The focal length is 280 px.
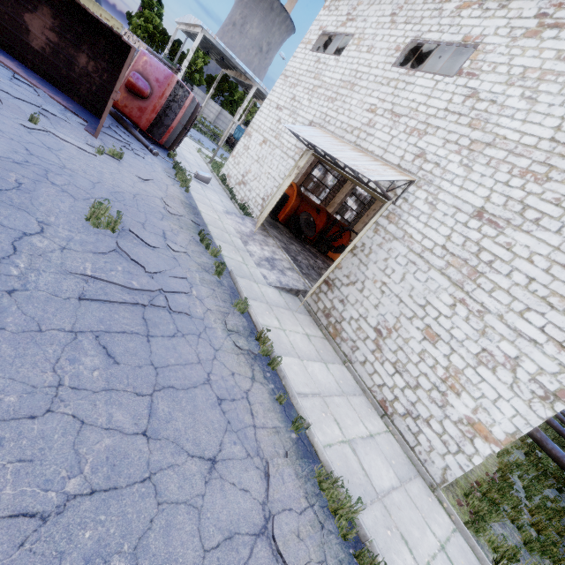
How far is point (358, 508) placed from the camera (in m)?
4.05

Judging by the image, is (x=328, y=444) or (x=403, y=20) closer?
(x=328, y=444)

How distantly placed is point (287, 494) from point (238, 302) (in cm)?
397

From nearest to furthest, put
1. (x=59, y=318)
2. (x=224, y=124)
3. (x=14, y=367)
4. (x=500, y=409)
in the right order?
(x=14, y=367), (x=59, y=318), (x=500, y=409), (x=224, y=124)

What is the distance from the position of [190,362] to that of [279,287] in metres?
5.36

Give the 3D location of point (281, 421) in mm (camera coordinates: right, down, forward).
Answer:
(-23, 2394, 4863)

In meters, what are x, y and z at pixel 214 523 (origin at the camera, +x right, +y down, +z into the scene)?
(-0.74, 2.60, 3.05)

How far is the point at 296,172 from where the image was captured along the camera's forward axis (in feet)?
36.5

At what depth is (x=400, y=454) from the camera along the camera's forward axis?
6.46 m

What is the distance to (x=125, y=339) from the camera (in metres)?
4.15

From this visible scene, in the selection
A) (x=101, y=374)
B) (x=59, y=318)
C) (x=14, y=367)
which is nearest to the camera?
(x=14, y=367)

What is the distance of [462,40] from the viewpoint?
353 inches

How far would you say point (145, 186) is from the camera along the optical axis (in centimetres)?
920

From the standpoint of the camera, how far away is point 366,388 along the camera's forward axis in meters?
7.66

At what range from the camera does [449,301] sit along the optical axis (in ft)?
23.8

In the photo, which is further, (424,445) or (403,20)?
(403,20)

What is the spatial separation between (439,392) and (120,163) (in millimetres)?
11622

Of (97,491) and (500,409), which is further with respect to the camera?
(500,409)

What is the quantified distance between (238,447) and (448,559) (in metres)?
4.31

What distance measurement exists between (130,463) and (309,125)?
14.1 meters

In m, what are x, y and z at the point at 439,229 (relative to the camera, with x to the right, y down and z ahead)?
(4.40, -1.50, 7.93)

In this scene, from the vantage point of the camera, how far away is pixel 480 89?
26.8 ft

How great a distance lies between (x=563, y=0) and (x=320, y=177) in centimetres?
3911
